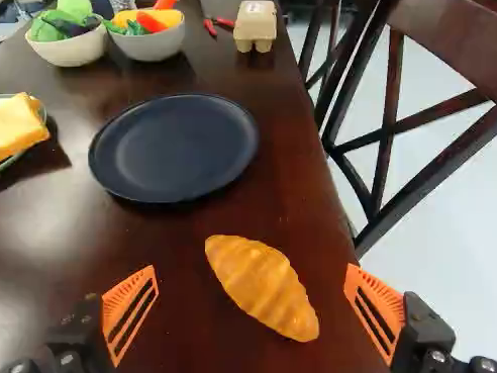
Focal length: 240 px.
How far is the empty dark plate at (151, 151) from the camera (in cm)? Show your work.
Physical size ≈ 25.4 cm
Edges: (88, 160), (258, 138)
Size in the image = sqrt((258 - 88)^2 + (160 - 138)^2) = 171 px
Depth = focal length * physical size / size in the image = 240 * 25.4 / 171 = 35.6 cm
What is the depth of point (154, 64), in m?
0.54
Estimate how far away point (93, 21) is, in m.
0.50
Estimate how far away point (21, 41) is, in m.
0.64
